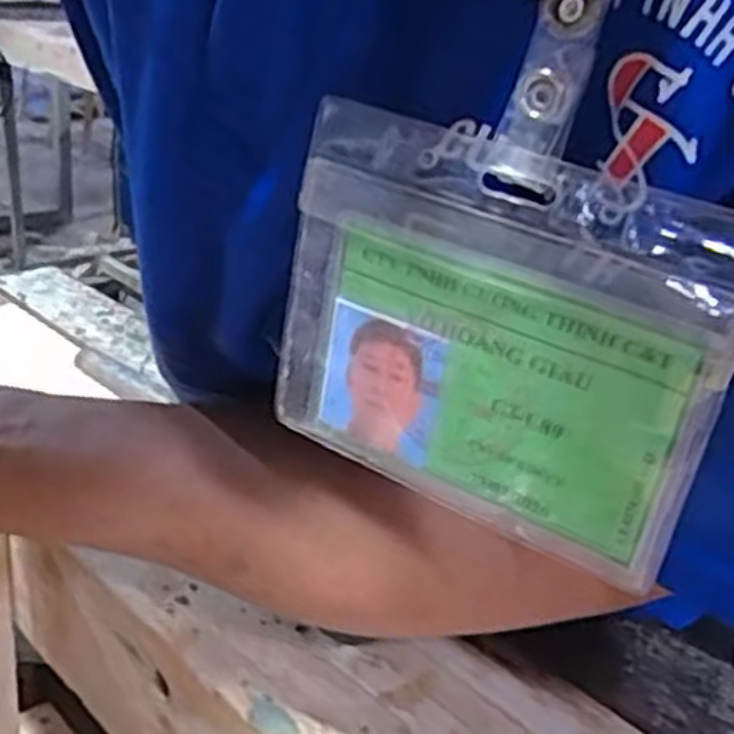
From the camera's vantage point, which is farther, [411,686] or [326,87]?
[411,686]

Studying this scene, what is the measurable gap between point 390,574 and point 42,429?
0.141m

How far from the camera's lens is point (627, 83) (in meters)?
0.189

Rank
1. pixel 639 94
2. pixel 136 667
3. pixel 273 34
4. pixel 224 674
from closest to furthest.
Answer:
pixel 639 94, pixel 273 34, pixel 224 674, pixel 136 667

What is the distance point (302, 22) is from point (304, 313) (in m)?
0.066

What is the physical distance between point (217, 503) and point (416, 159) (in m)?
0.153

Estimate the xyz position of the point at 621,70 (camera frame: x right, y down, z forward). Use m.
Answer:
(0.050, -0.058, 0.190)

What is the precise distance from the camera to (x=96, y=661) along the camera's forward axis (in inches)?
17.27

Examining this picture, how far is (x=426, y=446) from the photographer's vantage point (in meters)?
0.221

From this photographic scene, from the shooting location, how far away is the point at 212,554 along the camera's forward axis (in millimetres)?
316

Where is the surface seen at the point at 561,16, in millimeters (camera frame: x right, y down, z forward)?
(35, -64, 175)

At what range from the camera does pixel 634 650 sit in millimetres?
414

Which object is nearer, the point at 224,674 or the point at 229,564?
the point at 229,564

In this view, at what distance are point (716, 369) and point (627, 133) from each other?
5.0cm

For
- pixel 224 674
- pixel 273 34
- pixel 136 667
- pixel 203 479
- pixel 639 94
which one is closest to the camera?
pixel 639 94

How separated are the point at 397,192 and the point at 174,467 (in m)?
0.154

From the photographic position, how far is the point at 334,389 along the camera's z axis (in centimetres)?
23.2

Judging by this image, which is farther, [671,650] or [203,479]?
[671,650]

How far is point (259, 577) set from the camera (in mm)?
313

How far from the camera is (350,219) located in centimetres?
21.4

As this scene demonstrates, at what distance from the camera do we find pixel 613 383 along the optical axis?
192mm

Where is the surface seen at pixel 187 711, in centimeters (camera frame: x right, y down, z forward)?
(-7.4, 14.2, 37.9)

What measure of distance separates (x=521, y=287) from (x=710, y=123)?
4.6cm
